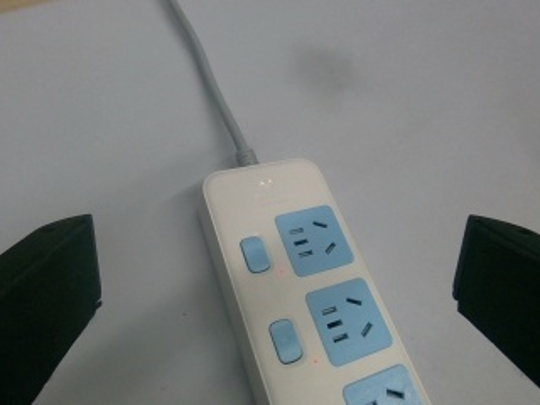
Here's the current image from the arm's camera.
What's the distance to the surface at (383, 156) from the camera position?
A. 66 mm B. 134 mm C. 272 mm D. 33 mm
C.
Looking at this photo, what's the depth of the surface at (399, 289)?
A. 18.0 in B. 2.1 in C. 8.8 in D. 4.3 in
C.
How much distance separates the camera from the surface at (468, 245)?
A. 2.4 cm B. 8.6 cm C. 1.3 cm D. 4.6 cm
B.
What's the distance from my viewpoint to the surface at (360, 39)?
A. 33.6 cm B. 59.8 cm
A.
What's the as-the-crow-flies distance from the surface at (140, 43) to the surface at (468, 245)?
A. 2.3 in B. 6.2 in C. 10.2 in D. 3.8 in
C.
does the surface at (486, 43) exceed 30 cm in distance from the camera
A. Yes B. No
A.
